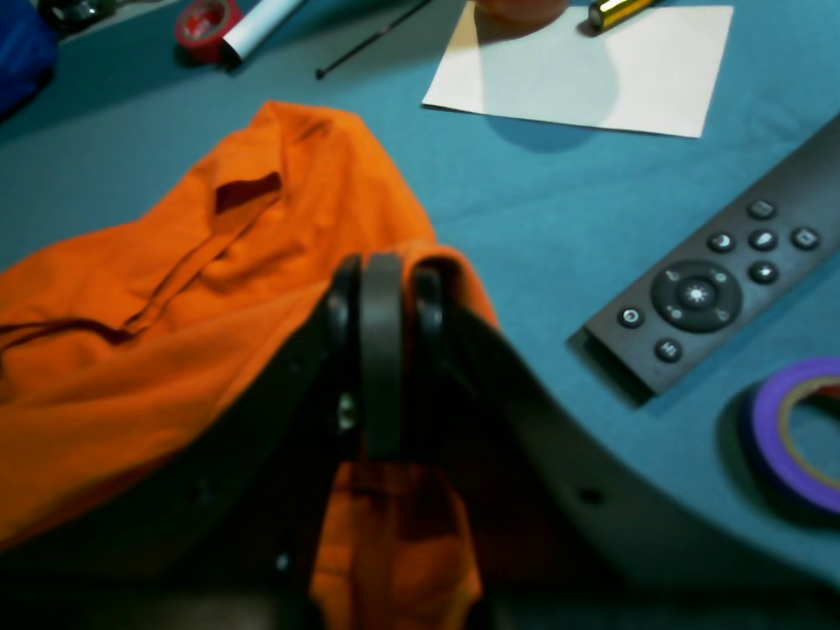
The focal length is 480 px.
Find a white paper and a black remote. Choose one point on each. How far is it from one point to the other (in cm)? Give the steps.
White paper: at (588, 69), depth ≈ 24.7 cm
Black remote: at (755, 254), depth ≈ 18.5 cm
Difference in the image plane ≈ 11.1 cm
Depth difference = 24.7 − 18.5 = 6.2 cm
Straight-line distance = √(difference in the image plane² + depth difference²) = √(11.1² + 6.2²) = 12.7 cm
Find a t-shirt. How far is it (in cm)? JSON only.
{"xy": [100, 332], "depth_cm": 25.0}
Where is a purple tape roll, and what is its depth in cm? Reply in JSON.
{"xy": [838, 433], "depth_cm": 16.9}
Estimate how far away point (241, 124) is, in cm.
29.5
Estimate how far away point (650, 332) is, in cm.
18.6
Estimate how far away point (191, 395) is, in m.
0.194
